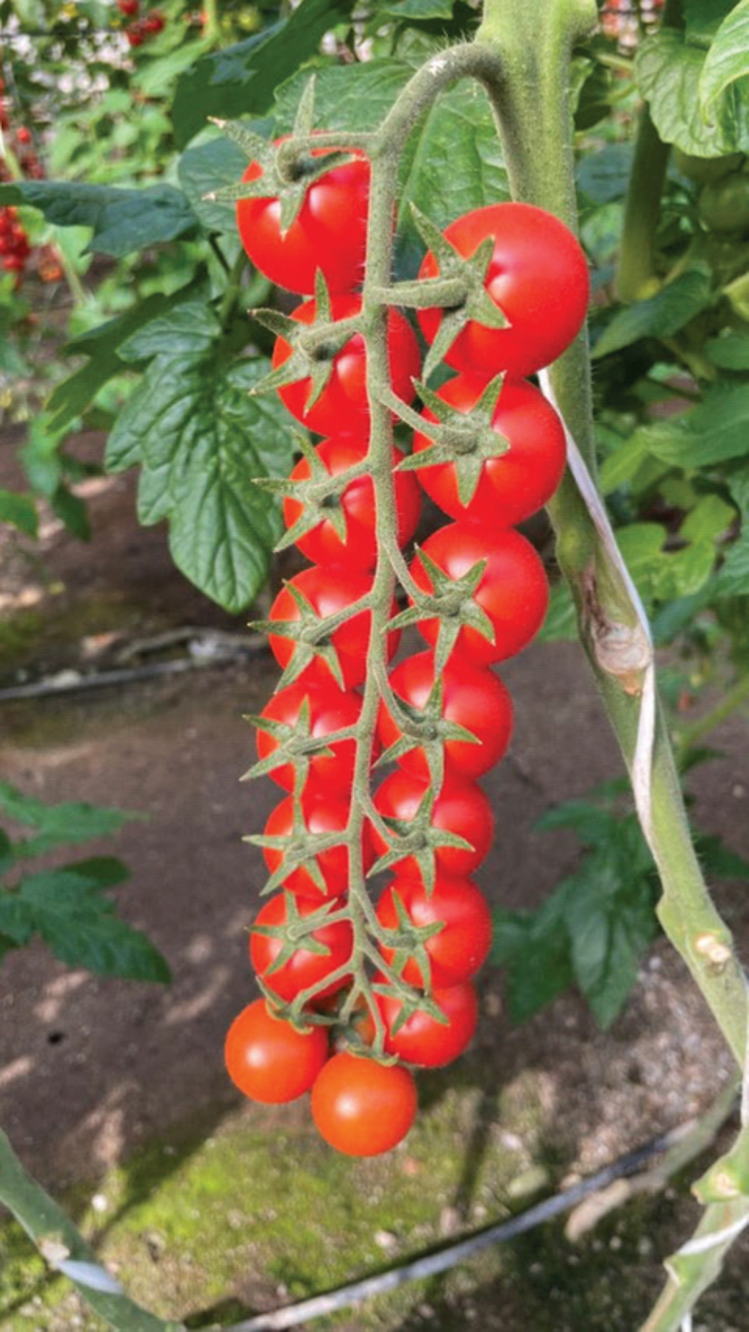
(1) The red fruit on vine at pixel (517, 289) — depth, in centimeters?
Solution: 31.2 centimeters
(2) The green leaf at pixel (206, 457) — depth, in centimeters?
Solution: 50.7 centimeters
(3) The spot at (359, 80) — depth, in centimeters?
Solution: 43.0 centimeters
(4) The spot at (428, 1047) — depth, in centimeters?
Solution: 40.0 centimeters
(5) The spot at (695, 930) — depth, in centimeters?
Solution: 38.4 centimeters
